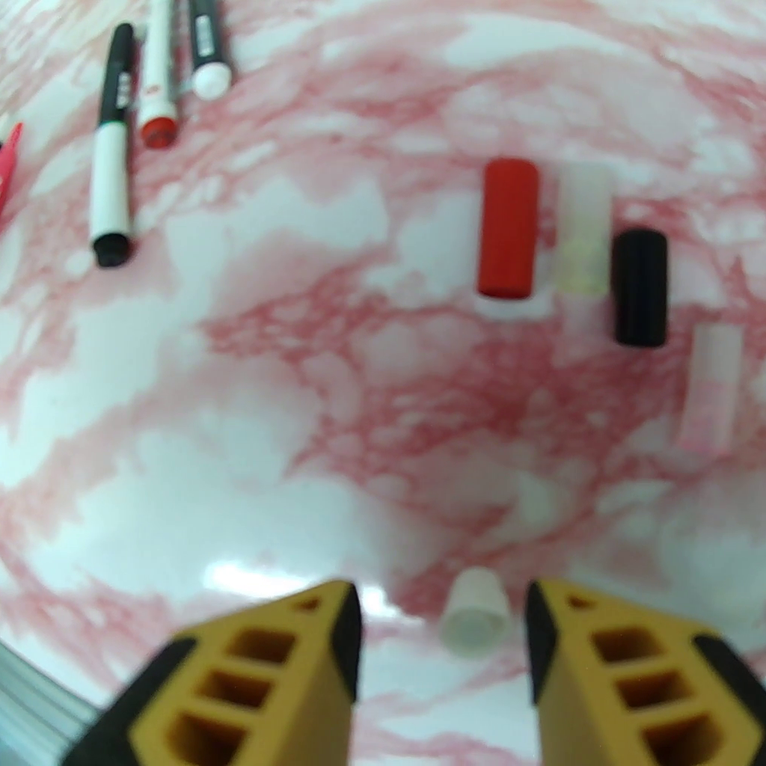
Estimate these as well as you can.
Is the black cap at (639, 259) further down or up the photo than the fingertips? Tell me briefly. In the photo, the black cap at (639, 259) appears further up.
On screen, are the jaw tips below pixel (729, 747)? No.
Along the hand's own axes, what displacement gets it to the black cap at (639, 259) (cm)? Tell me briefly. The move is 5.0 cm to the right, 5.2 cm up and 6.6 cm forward.
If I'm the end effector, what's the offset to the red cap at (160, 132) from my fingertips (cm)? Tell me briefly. I'd say 11.1 cm to the left, 9.3 cm up and 11.7 cm forward.
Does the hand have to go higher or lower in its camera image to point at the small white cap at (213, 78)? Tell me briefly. Up, in its own frame.
